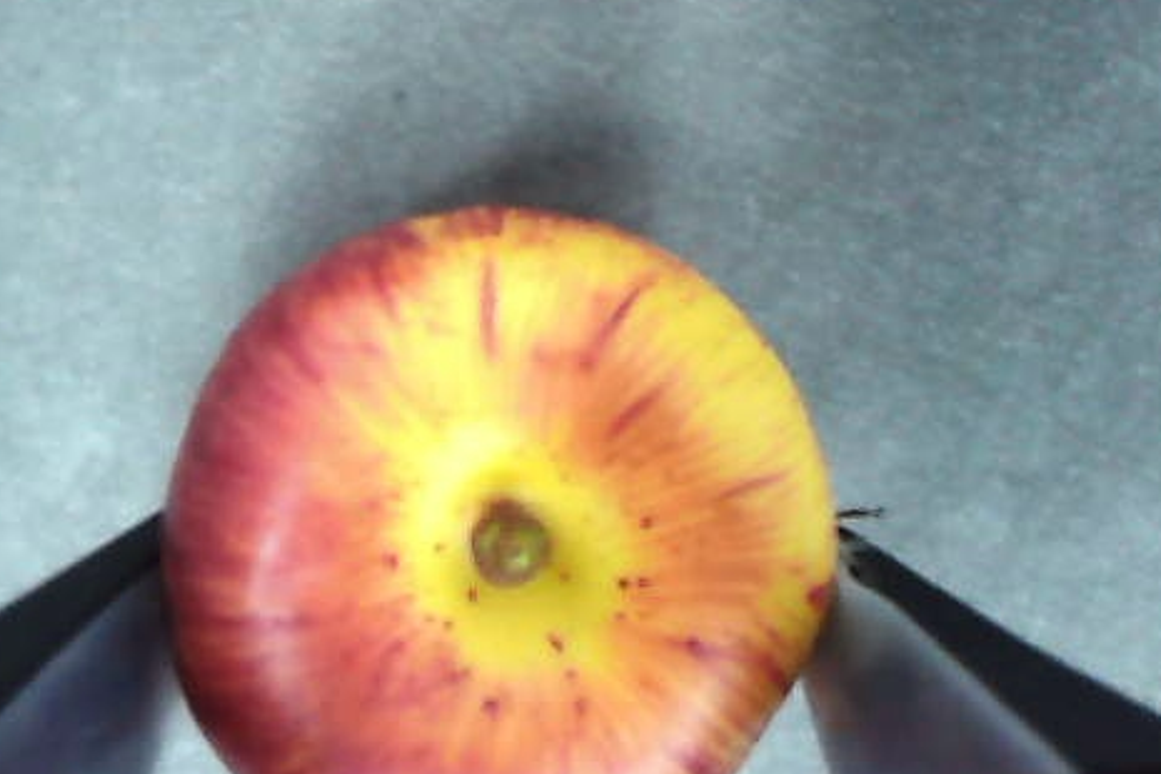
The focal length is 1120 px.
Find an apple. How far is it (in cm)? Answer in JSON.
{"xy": [498, 528], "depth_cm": 9.8}
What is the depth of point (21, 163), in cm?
15.9
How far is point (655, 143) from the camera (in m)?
0.164
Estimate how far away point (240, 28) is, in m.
0.159
